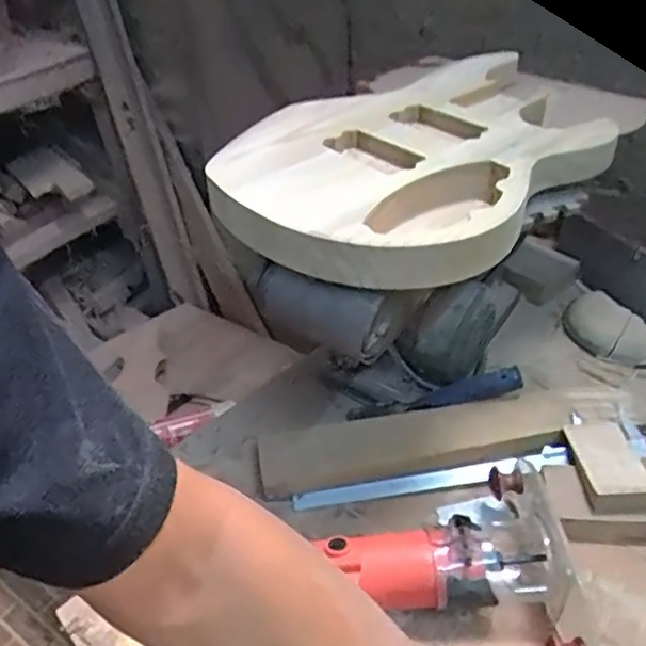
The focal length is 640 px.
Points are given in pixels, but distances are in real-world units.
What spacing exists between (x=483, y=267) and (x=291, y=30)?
74.0 cm

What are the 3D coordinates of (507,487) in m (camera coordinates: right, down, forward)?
(0.186, 0.166, 0.645)

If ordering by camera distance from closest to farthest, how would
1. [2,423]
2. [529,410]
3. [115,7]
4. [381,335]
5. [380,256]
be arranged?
[2,423] < [380,256] < [381,335] < [529,410] < [115,7]

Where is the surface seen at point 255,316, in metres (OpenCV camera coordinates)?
(-0.163, -0.017, 1.543)

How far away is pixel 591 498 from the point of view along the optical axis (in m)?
0.629

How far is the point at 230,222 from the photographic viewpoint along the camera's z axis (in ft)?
1.848

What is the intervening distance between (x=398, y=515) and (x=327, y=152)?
382 mm

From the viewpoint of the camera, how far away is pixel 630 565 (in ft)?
2.026

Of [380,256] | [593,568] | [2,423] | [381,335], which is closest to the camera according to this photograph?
[2,423]

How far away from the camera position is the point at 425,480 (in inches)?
27.31

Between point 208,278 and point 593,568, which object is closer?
point 593,568

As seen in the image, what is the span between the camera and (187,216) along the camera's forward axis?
1.502m

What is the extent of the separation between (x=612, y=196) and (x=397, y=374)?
0.525 meters

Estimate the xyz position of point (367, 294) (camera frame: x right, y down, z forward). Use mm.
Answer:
(36, -23, 522)

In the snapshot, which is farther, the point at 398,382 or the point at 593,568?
the point at 398,382

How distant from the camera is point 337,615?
325 millimetres

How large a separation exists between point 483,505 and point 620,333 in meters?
0.324

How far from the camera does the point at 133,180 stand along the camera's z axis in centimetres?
149.4

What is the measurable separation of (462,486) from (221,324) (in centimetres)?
103.8

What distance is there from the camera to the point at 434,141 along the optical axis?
62.1 centimetres

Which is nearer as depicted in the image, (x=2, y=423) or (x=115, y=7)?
(x=2, y=423)

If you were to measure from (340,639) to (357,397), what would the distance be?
480 millimetres

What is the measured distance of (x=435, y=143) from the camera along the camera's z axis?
60.8cm
